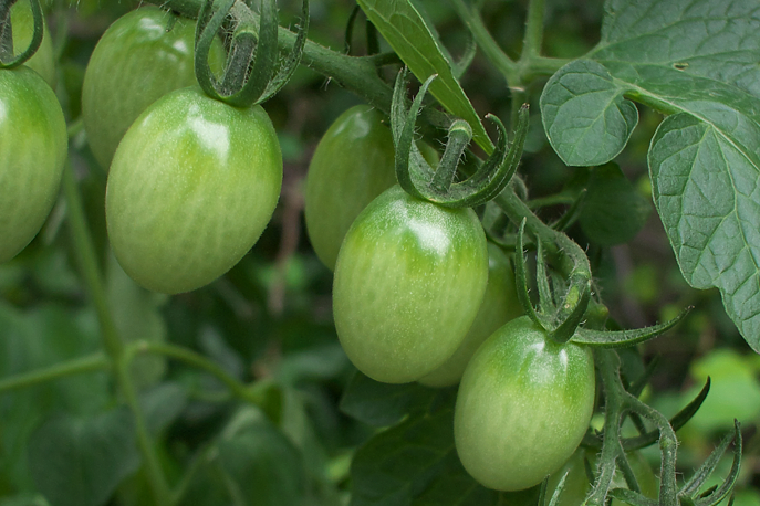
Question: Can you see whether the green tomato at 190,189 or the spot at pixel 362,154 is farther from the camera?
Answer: the spot at pixel 362,154

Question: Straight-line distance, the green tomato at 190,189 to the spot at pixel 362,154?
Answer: approx. 4.9 centimetres

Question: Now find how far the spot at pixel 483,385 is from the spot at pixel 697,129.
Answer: approx. 6.6 centimetres

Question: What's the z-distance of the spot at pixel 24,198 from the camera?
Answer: approx. 24.5 centimetres

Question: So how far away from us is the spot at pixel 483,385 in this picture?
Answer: approx. 25.1 centimetres

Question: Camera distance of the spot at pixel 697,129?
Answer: approx. 25.9 centimetres

